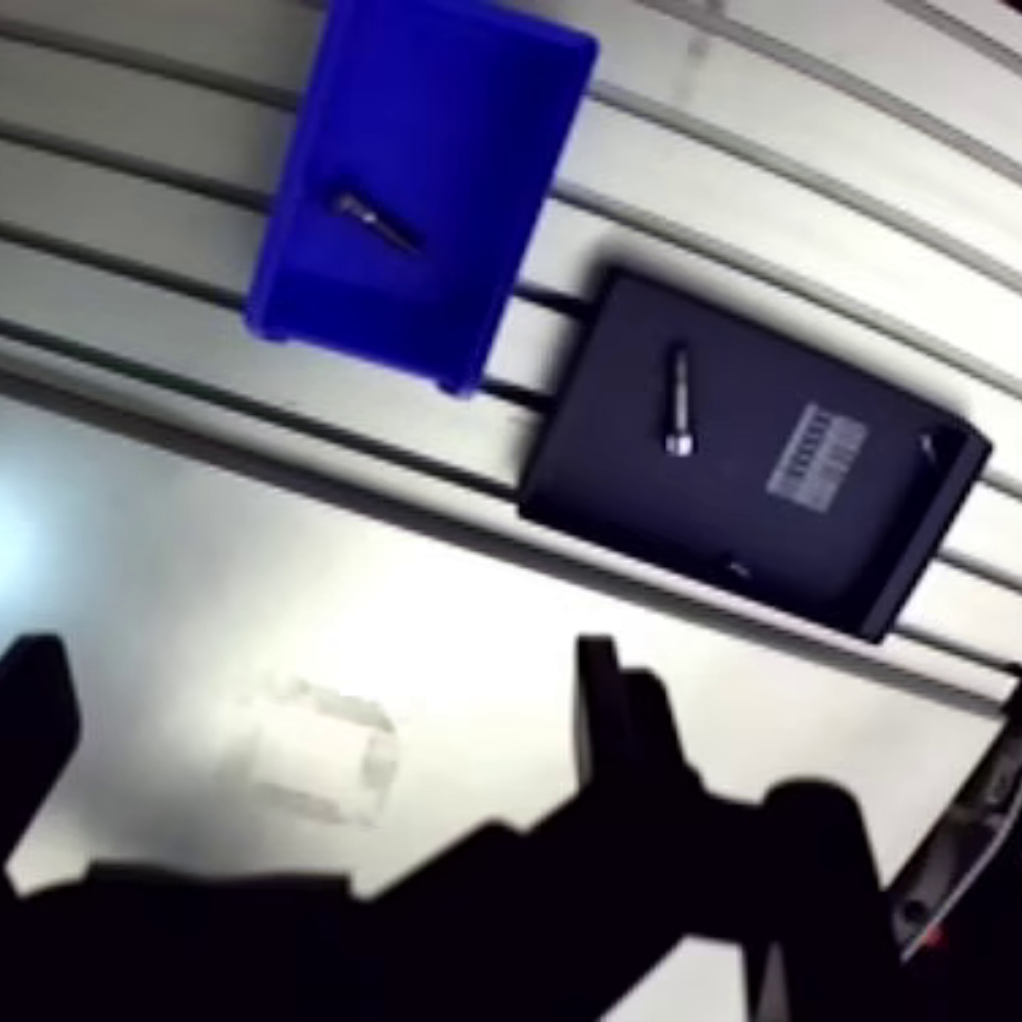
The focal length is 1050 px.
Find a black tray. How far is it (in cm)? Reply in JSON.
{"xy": [882, 558], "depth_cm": 52.6}
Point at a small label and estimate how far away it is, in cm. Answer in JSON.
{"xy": [816, 455], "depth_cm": 50.6}
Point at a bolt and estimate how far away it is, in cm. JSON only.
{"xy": [680, 398], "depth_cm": 48.4}
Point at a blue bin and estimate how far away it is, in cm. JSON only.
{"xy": [474, 156], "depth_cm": 44.9}
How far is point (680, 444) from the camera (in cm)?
49.0
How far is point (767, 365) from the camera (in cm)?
48.7
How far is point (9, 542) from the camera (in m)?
0.525
